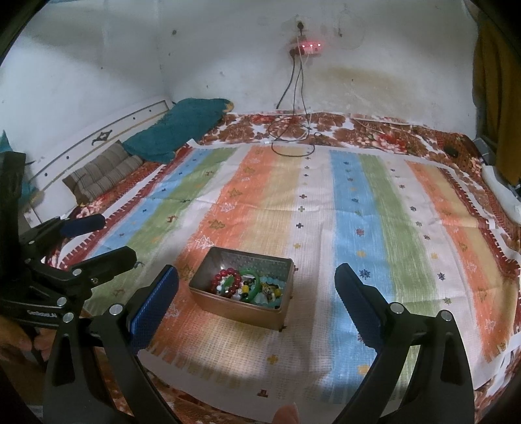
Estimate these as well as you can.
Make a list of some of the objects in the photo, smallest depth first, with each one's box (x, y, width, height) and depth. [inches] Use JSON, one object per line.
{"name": "red bead bracelet", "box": [209, 267, 33, 31], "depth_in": 12.5}
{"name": "green bangle", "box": [239, 269, 23, 34], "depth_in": 12.6}
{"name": "striped colorful blanket", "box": [60, 144, 461, 280], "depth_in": 15.3}
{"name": "striped grey cushion", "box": [63, 141, 80, 63], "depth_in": 26.2}
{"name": "power strip", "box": [299, 41, 24, 14], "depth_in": 28.7}
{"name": "teal pillow", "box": [122, 98, 111, 66], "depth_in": 36.9}

